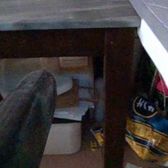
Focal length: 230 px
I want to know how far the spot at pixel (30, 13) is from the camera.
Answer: 46.7 cm, roughly.
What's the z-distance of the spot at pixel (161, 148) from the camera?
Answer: It's about 86.0 cm away.
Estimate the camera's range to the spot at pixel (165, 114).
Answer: It's about 93.1 cm away.
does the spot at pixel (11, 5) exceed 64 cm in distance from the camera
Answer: No.
